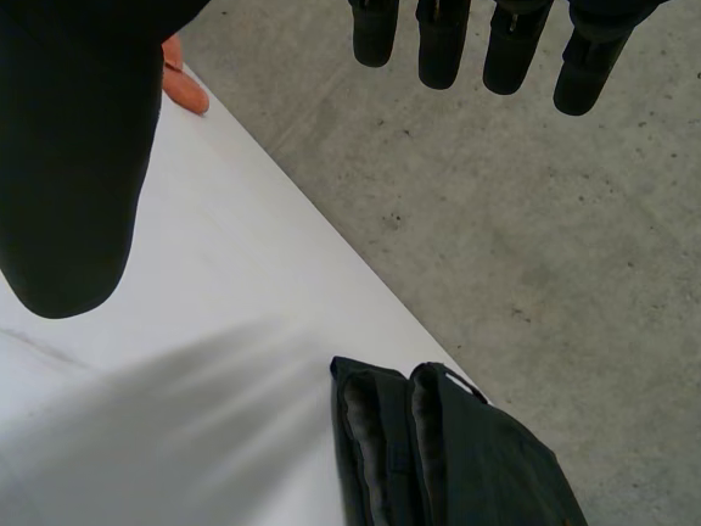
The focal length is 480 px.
[request] How far from the camera would you say the dark folded garment at column 464, row 473 is? Roughly is fine. Say it as you would aloud.
[reply] twenty-five centimetres
[request] Please report the distance between the lens and the surface at column 690, row 122. Roughly is fine. Say it as you would aloud.
[reply] fifty-five centimetres
[request] Need depth of the surface at column 248, row 208 from the camera. Roughly is fine. Say it as you would aloud.
[reply] fifty-one centimetres
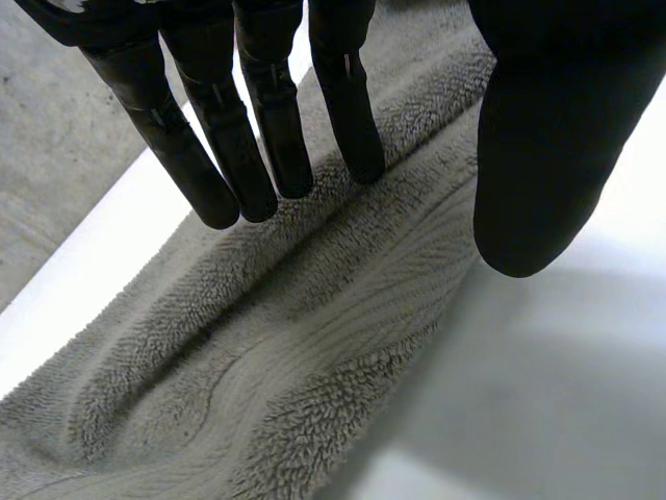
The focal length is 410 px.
[request] How far from the camera would you say the surface at column 607, row 430 is? Roughly is fine. Say it as you would aloud.
[reply] fifteen centimetres
[request] Please report the distance between the lens and the surface at column 636, row 268. Roughly is fine. Say it as you would aloud.
[reply] seventeen centimetres
[request] Need depth of the surface at column 526, row 423 from the camera. Roughly is fine. Say it as you would aloud.
[reply] sixteen centimetres
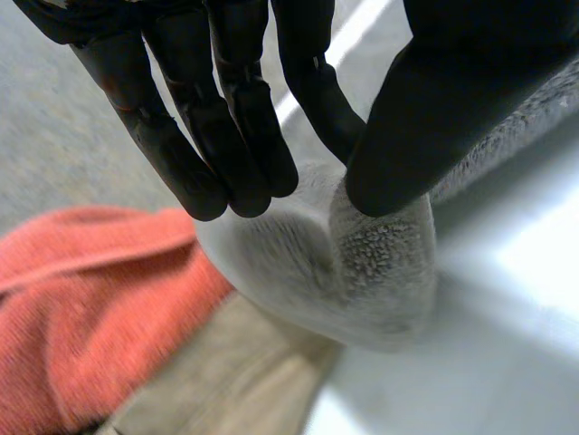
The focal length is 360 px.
[request] How far from the camera would you say the surface at column 26, row 364 is? Roughly is fine. Say it as you would aloud.
[reply] eighteen centimetres
[request] Please report the distance between the lens and the bunched orange cloth at column 81, row 309. Roughly is fine. Say it as you would aloud.
[reply] twenty centimetres
[request] Need depth of the surface at column 61, row 317 from the camera. Roughly is fine. Say it as you would aloud.
[reply] nineteen centimetres
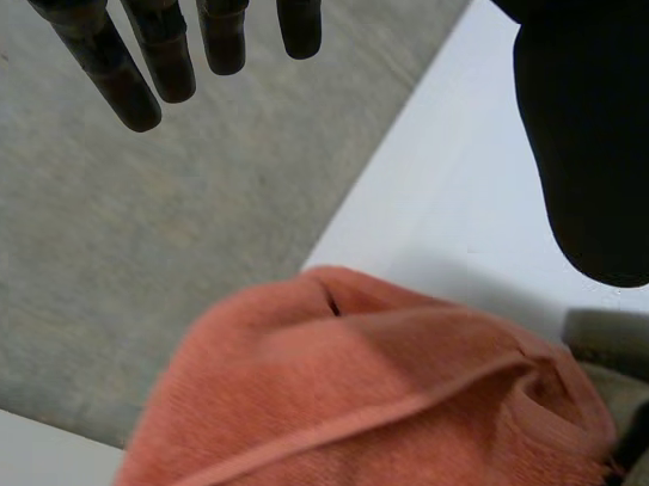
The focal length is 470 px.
[request] How far from the camera would you say the orange towel at column 350, row 414 is? Roughly is fine. Say it as you would aloud.
[reply] nineteen centimetres
[request] Please report the distance between the lens and the surface at column 410, row 367. Roughly is fine. Say it as you would aloud.
[reply] twenty-one centimetres
[request] Need depth of the surface at column 234, row 122 from the camera. Roughly is fine. Say it as you would aloud.
[reply] fifty-two centimetres
